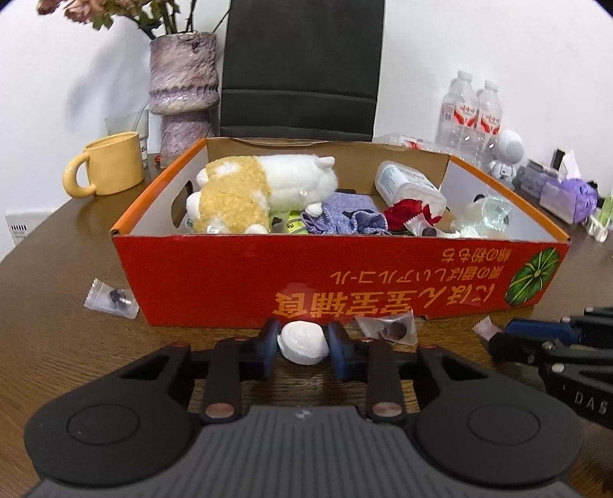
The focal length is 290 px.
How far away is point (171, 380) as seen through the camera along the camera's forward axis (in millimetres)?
70

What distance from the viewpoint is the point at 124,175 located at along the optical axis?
1.149 ft

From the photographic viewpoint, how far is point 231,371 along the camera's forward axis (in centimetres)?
7.8

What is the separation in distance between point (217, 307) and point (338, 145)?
0.25 meters

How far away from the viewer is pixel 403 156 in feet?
1.12

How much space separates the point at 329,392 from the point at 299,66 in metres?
0.44

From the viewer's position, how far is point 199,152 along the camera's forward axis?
0.933 feet

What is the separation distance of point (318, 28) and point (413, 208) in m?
0.34

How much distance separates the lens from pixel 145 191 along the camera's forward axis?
168mm

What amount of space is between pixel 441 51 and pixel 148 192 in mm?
604

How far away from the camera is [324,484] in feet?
0.12

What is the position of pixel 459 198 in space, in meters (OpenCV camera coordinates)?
(0.200, -0.076, 0.328)

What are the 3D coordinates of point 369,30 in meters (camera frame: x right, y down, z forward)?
(0.101, -0.355, 0.338)

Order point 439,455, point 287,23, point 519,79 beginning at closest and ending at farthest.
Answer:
point 439,455 < point 287,23 < point 519,79

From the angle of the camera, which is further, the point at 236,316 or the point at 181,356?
the point at 236,316

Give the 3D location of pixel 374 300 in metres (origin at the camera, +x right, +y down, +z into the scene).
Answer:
(0.041, 0.025, 0.166)

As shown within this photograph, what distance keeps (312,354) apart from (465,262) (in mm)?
105

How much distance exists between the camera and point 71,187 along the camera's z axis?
291mm

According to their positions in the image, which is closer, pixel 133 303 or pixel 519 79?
pixel 133 303

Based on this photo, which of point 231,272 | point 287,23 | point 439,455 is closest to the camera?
point 439,455

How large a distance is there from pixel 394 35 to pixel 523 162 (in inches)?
17.68

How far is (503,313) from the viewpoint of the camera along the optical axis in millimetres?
193

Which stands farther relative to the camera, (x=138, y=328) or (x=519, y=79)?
(x=519, y=79)
